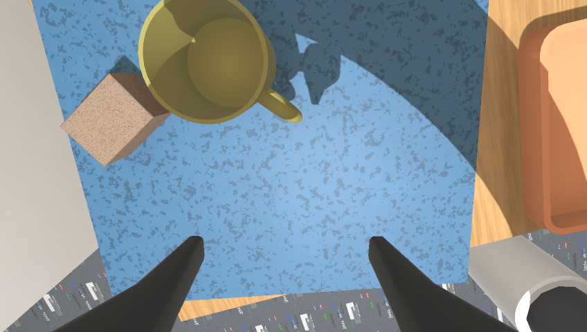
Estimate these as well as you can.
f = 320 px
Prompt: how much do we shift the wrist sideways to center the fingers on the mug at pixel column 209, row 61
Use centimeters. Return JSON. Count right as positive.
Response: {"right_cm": -7.1}

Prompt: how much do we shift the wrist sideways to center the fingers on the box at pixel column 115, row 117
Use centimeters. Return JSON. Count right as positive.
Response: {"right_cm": -14.0}

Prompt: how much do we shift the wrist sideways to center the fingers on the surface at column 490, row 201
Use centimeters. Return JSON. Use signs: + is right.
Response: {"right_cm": 21.2}

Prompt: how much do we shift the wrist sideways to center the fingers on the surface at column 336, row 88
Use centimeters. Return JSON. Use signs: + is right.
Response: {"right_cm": 4.7}

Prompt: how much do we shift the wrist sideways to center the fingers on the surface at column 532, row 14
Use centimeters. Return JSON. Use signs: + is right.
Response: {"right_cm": 22.0}

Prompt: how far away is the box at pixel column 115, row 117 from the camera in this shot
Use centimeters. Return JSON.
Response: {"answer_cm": 26.4}

